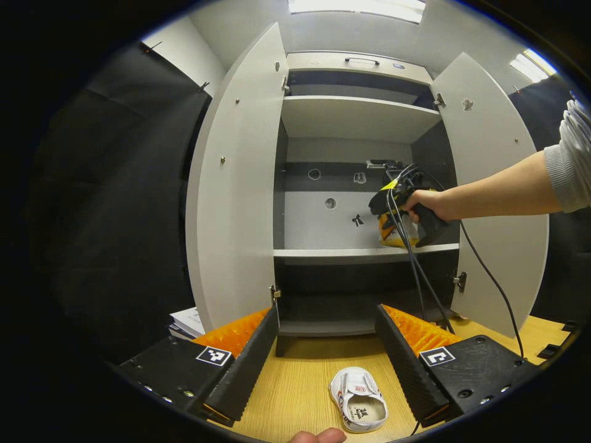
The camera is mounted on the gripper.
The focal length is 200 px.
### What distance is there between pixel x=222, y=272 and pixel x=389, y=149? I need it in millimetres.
about 629 mm

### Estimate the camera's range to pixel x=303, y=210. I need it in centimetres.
about 60.6 cm

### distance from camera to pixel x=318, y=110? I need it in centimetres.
about 45.3 cm

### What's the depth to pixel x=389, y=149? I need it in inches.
about 22.2 in

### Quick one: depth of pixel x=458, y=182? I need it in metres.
about 0.333 m

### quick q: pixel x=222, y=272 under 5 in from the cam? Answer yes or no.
no

